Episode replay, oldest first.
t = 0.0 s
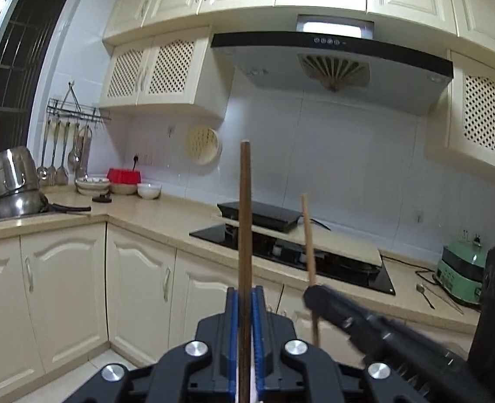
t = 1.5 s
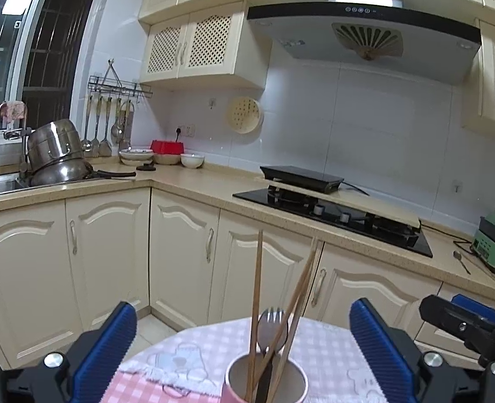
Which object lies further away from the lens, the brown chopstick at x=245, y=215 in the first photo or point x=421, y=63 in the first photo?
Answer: point x=421, y=63 in the first photo
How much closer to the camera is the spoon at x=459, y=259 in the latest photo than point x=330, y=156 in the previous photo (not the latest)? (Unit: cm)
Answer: 55.8cm
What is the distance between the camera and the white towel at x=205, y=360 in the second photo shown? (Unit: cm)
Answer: 34.2cm
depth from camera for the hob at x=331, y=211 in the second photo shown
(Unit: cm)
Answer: 99.1cm
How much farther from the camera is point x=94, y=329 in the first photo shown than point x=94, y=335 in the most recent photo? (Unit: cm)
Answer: 98.6cm
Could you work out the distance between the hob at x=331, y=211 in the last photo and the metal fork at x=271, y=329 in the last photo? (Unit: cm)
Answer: 80.7cm
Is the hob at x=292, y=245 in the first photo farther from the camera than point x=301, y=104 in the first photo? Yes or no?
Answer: no
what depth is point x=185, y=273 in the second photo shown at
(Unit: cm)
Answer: 115.3cm
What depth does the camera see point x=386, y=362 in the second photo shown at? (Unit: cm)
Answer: 7.2cm
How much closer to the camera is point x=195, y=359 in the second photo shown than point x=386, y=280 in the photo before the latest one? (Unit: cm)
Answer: 49.7cm
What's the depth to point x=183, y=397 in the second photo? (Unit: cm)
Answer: 26.7cm
